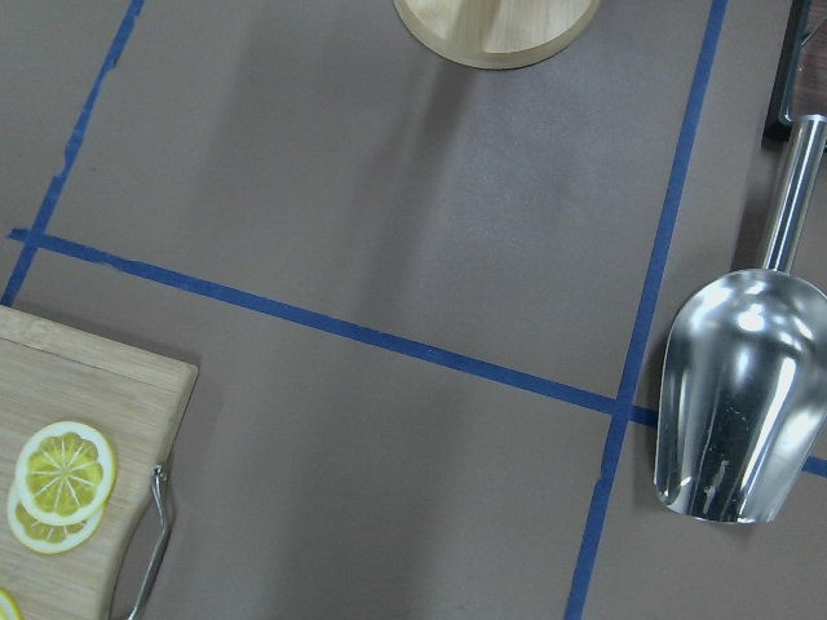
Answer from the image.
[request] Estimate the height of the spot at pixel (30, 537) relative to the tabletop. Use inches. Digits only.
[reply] 0.8
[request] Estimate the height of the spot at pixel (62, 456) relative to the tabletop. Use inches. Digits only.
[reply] 0.8
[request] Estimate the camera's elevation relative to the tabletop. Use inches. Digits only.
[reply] 14.8
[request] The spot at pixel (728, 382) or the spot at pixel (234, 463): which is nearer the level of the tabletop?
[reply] spot at pixel (234, 463)
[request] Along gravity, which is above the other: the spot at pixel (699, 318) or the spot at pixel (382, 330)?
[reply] spot at pixel (699, 318)
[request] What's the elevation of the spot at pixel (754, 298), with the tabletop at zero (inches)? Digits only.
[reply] 1.7
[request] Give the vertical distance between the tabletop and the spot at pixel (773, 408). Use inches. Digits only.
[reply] 1.3
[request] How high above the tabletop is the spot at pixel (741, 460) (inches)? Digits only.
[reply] 1.1
